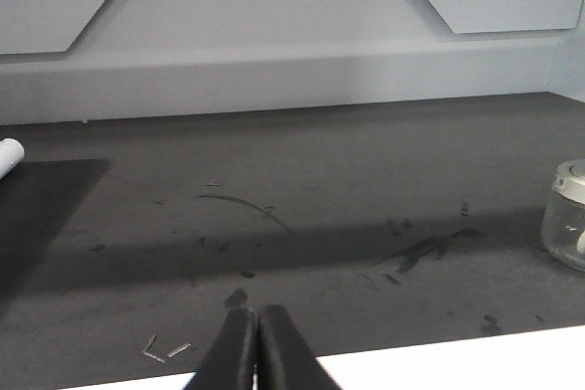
Distance from the claw tips to the lid is estimated at 40 centimetres.
